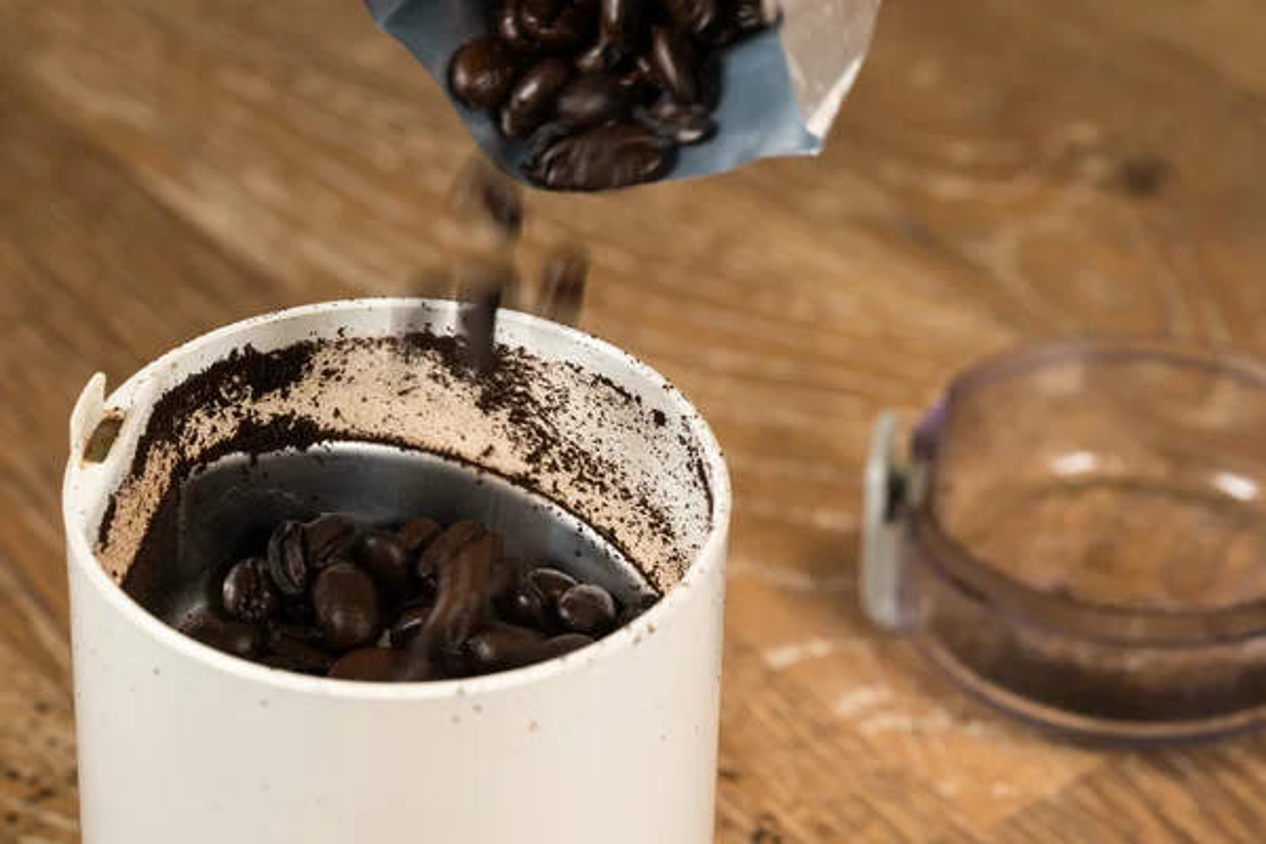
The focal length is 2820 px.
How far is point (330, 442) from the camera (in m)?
0.321
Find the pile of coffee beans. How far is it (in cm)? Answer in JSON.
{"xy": [401, 602], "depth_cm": 30.9}
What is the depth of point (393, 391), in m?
0.318
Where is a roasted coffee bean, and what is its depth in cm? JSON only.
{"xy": [604, 159], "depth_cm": 32.2}
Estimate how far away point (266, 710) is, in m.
0.254
